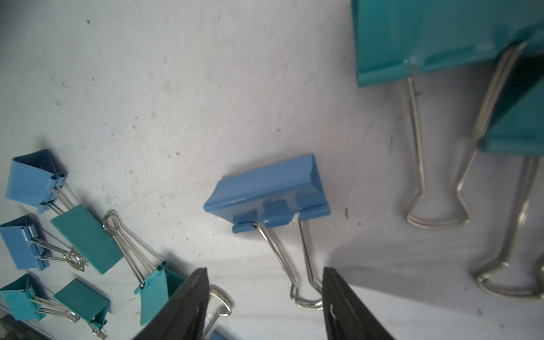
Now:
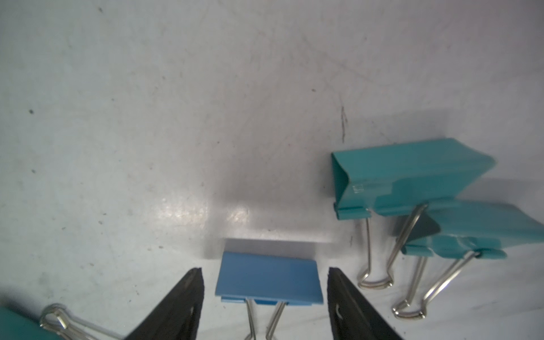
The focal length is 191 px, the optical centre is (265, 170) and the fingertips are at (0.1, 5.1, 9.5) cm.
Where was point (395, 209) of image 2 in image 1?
[462, 59]
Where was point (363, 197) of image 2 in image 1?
[397, 42]
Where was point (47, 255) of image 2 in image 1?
[104, 161]
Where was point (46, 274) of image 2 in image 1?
[105, 180]
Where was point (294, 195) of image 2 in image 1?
[306, 76]
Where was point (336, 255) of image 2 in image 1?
[368, 169]
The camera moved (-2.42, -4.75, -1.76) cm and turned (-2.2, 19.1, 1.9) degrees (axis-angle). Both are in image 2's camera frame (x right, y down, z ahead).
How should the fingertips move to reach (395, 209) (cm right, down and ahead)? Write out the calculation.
Same point in image 1: (462, 59)
Lens distortion: small
Corrected for the turn = (462, 59) rotated by (2.2, -19.1, -1.9) degrees = (361, 71)
Parallax in y = 71 - 209 = -138 px
Pixels from centre = 71 - 170 = -99 px
Depth = (focal length · move down - pixels from centre · move ahead) / parallax = (191 · (-4.75) - (-99) · (-1.76)) / (-138) = (-907.25 - 174.24) / (-138) = -1081.49 / (-138) = 7.8 cm
Right of the camera = (x - centre x) · depth / focal length = (395 - 265) · 7.8 / 191 = 5.3 cm
Down from the camera = (y - centre y) · depth / focal length = (209 - 170) · 7.8 / 191 = 1.6 cm
Offset = (right, down, depth) - fingertips = (5.3, 1.6, 7.8) - (0.1, 5.1, 9.5) = (5.2, -3.5, -1.7) cm
Between the fingers? no
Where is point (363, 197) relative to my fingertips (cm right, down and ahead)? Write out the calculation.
Same point in image 1: (397, 42)
Lens distortion: small
Corrected for the turn = (397, 42) rotated by (2.2, -19.1, -1.9) degrees = (316, 48)
Parallax in y = 48 - 197 = -149 px
Pixels from centre = 48 - 170 = -122 px
Depth = (focal length · move down - pixels from centre · move ahead) / parallax = (191 · (-4.75) - (-122) · (-1.76)) / (-149) = (-907.25 - 214.72) / (-149) = -1121.97 / (-149) = 7.5 cm
Right of the camera = (x - centre x) · depth / focal length = (363 - 265) · 7.5 / 191 = 3.8 cm
Down from the camera = (y - centre y) · depth / focal length = (197 - 170) · 7.5 / 191 = 1.1 cm
Offset = (right, down, depth) - fingertips = (3.8, 1.1, 7.5) - (0.1, 5.1, 9.5) = (3.7, -4.0, -2.0) cm
Between the fingers? no
